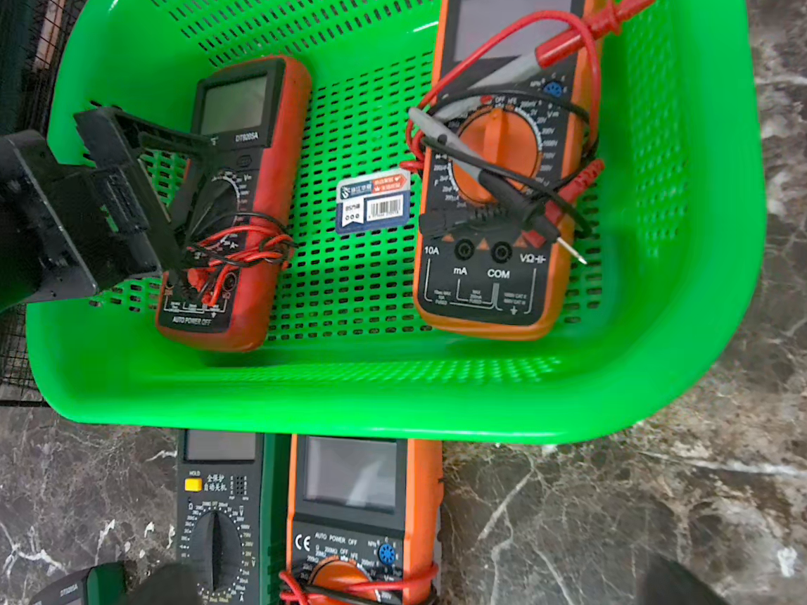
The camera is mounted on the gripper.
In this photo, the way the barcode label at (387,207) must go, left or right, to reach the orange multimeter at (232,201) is left.
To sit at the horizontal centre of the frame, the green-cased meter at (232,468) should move right.
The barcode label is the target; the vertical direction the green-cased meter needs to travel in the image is up.
